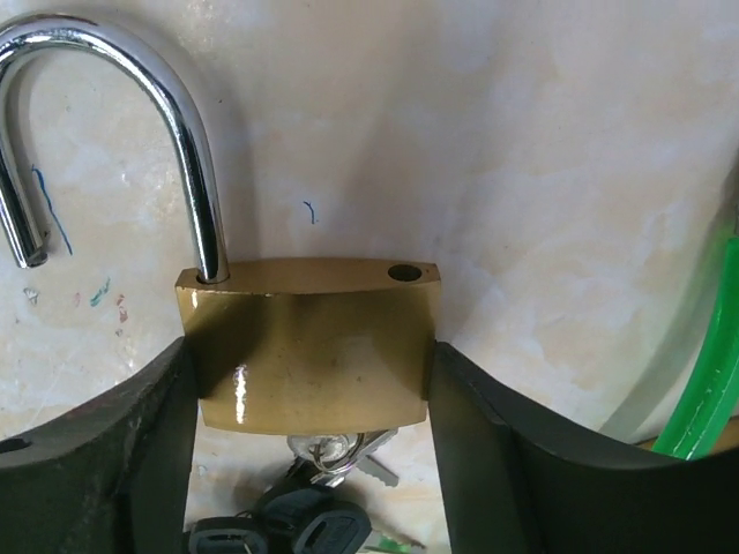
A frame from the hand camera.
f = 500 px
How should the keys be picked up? Gently, by their black heads.
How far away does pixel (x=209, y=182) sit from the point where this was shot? 0.115 m
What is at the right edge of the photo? It is a curved, bright green object, partly out of view.
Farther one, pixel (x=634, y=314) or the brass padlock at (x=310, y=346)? pixel (x=634, y=314)
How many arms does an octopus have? Eight arms
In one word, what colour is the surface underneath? Cream
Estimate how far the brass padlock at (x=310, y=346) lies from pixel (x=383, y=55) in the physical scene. 0.072 m
